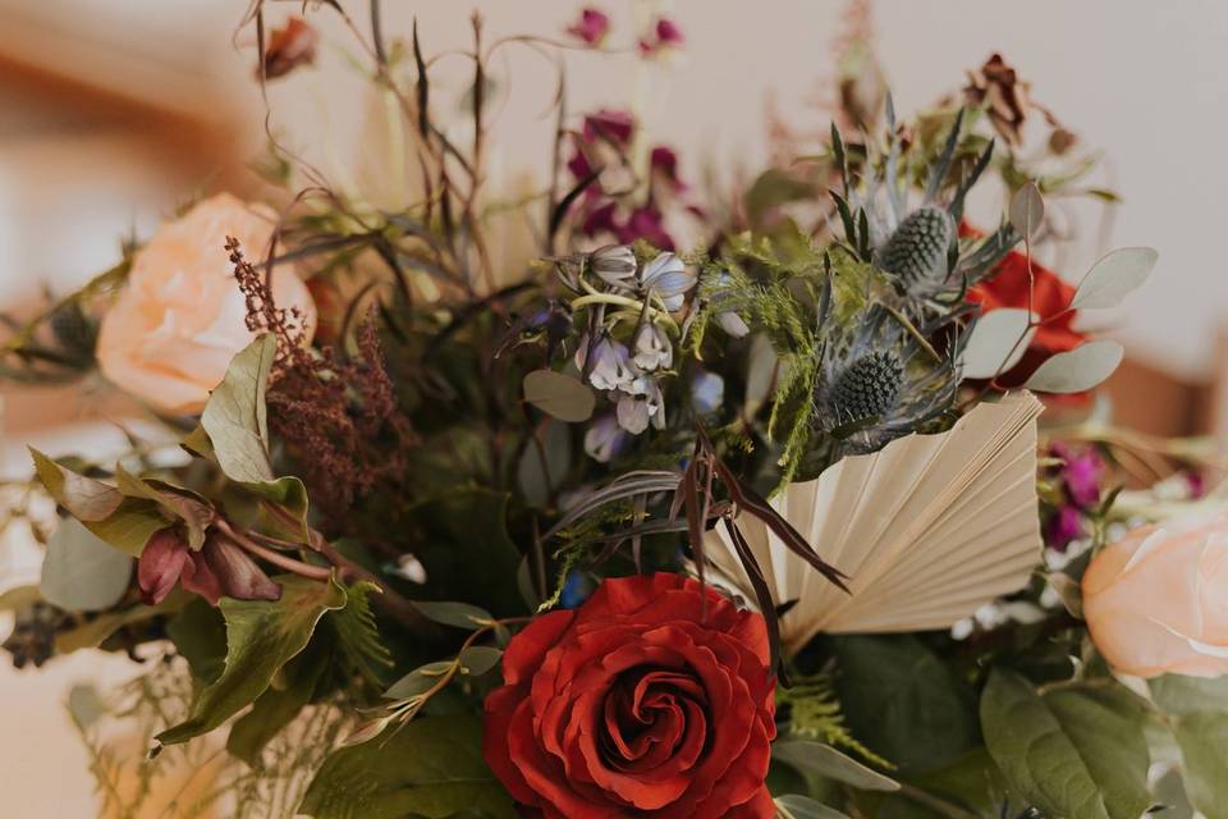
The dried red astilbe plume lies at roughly 0.451 metres from the camera.
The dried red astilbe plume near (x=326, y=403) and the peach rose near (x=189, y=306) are 0.052 metres apart.
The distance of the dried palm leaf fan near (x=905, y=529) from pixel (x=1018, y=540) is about 0.034 metres.
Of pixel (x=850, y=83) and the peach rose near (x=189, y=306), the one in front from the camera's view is the peach rose near (x=189, y=306).
